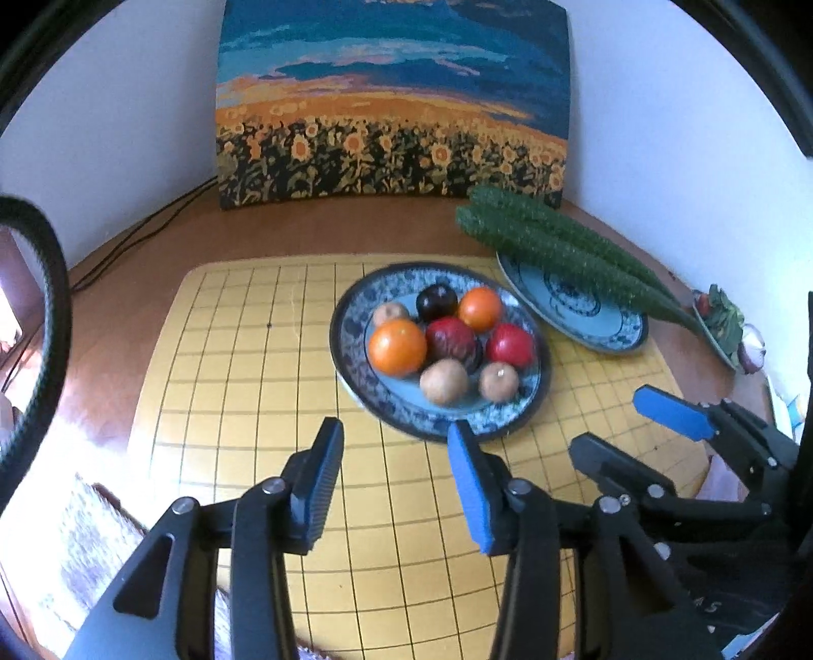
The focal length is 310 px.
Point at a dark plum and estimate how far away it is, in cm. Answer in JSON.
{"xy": [436, 300], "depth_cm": 19.3}
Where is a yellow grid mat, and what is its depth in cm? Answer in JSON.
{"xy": [244, 387], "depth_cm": 17.1}
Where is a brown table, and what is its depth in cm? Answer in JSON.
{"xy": [127, 356], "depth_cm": 17.2}
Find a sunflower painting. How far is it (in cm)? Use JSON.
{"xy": [392, 101], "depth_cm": 28.1}
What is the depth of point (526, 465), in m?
0.16
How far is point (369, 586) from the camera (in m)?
0.11
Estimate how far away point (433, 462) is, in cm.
15.7
